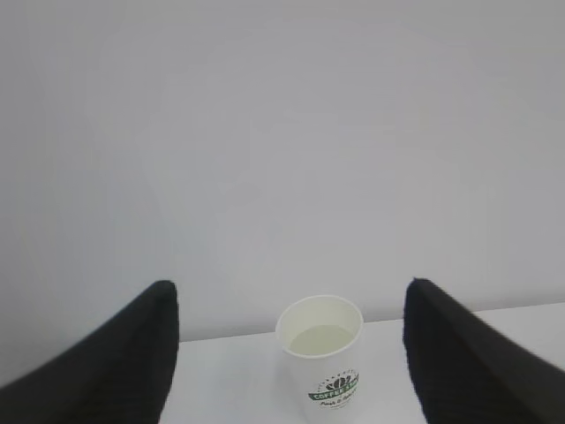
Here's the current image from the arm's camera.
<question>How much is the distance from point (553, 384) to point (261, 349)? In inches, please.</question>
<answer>20.6 inches</answer>
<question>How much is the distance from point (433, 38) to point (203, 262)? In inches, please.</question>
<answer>14.8 inches</answer>
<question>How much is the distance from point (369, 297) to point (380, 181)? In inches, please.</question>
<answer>6.8 inches</answer>
